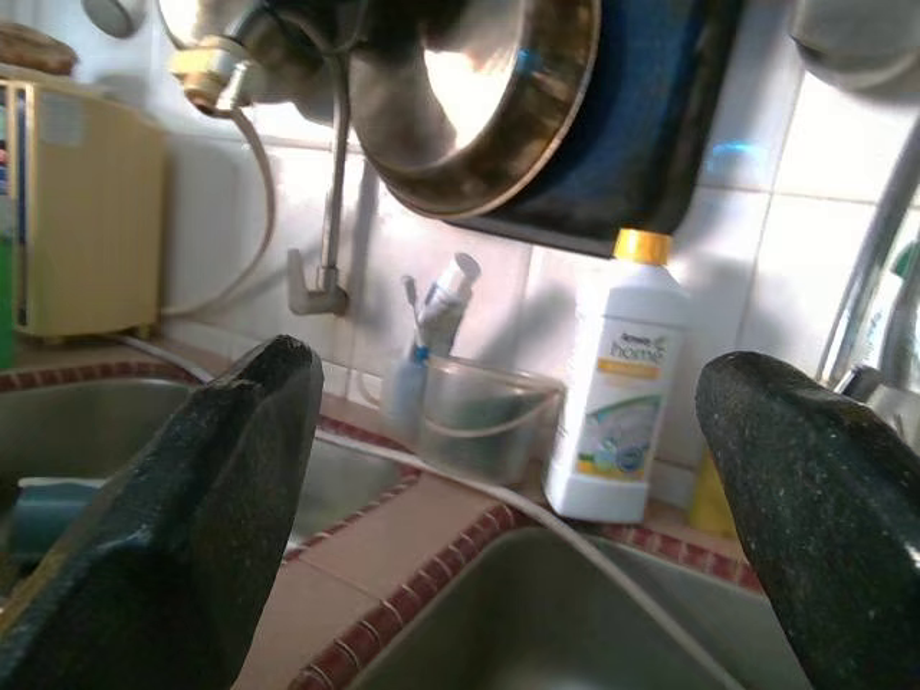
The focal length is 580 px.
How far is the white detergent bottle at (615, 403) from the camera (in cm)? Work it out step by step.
Physical span ≈ 22.5 cm
Endpoints: (595, 519), (646, 232)
Span in pixels = √((646 - 595)² + (519 - 232)²) = 291 px
Depth = focal length · physical span / span in pixels = 580 · 22.5 / 291 = 44.8 cm
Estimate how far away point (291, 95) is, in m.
0.640
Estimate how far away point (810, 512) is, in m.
0.071
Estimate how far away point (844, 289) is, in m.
0.446
